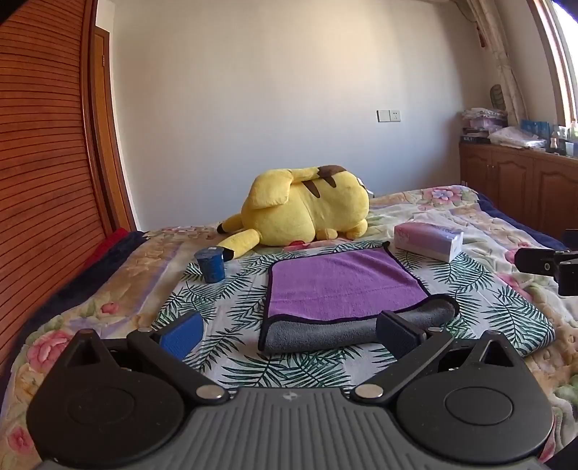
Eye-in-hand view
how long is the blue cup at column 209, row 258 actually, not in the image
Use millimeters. 78 millimeters
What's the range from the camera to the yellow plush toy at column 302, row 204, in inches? 29.8 inches
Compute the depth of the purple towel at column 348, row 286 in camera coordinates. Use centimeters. 48.7 centimeters
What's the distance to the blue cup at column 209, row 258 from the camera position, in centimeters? 55.2 centimeters
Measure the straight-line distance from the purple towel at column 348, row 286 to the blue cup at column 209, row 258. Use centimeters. 28.9 centimeters
